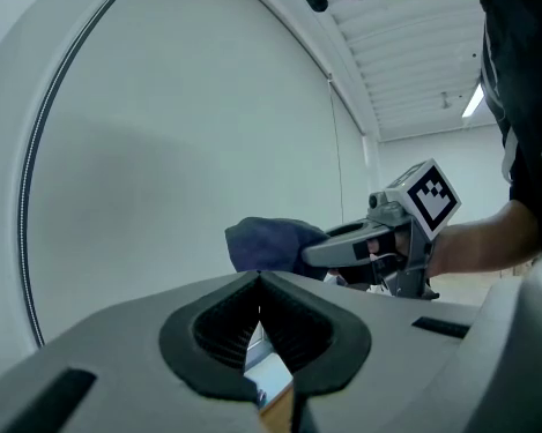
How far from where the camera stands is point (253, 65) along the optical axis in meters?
0.635

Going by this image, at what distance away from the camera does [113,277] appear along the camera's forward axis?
298 millimetres

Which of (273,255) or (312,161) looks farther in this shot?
(312,161)

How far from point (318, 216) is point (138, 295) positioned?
981 mm

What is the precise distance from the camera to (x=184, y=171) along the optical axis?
1.407 ft

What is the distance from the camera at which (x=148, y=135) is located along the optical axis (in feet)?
1.122

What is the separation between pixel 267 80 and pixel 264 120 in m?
0.264

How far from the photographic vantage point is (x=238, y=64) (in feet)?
1.839

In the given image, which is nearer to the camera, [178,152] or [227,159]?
[178,152]

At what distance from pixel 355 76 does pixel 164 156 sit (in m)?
2.459

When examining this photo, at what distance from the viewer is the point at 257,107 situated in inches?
25.80

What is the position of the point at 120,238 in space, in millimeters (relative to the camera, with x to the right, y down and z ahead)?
(-332, 61, 312)

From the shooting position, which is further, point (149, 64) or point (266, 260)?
point (149, 64)

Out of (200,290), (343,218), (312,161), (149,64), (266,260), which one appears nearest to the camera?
(200,290)

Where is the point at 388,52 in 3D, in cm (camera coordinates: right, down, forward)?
(149.4, -188.3, 132.3)

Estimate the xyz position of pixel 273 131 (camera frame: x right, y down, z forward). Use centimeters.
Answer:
(1.5, -39.4, 73.9)

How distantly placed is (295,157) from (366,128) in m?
2.881

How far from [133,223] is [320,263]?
1.300 ft

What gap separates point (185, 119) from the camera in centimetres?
41.6

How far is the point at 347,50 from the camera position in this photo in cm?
129.7

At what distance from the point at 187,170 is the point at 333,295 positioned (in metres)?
0.468

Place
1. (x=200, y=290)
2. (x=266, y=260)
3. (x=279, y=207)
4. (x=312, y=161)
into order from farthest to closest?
(x=312, y=161) > (x=279, y=207) > (x=266, y=260) > (x=200, y=290)

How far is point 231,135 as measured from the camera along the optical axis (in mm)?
552
